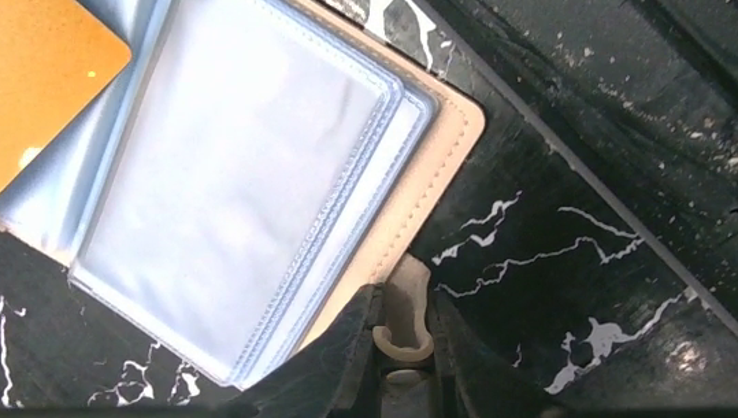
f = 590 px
The distance from the camera to the spot at (322, 303) exceeds that to the spot at (645, 82) by 2.6 centimetres.
The z-distance from the camera to the spot at (724, 272) is 13.4 centimetres.
Relative to the camera, the spot at (140, 202) sits at a depth of 16.3 centimetres.
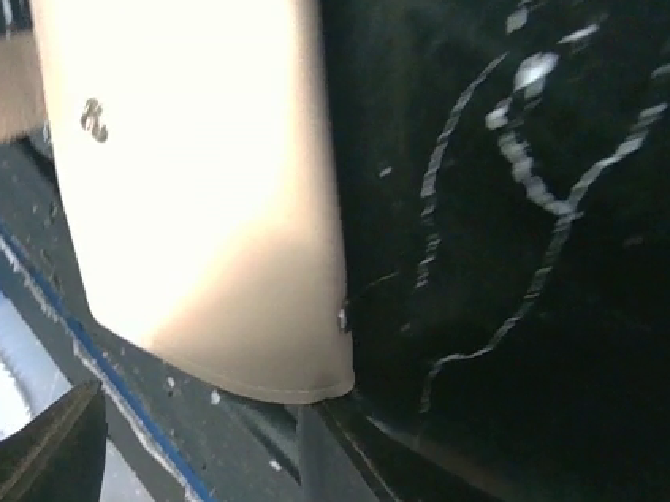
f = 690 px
The z-distance from the camera to the spot at (645, 176) is 8.3 centimetres.
Relative to the camera, the spot at (604, 295) sits at a depth of 9.2 centimetres.
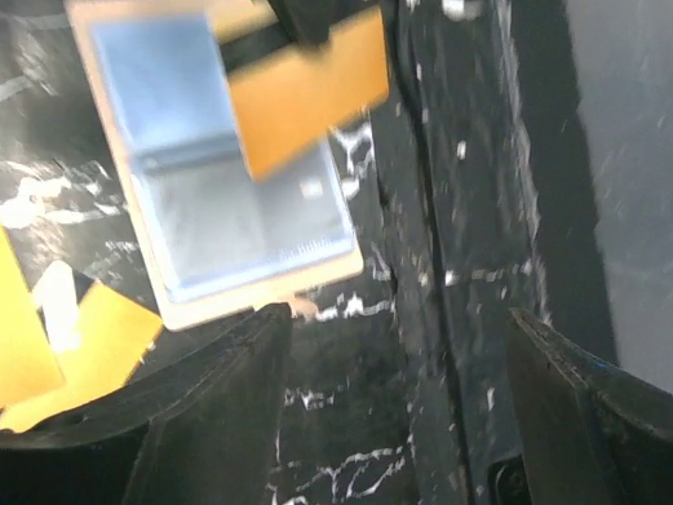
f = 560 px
The z-distance from the camera to the spot at (310, 119) is 20.4 centimetres.
Relative to the camera, the spot at (107, 207) sits at a depth of 27.4 centimetres.
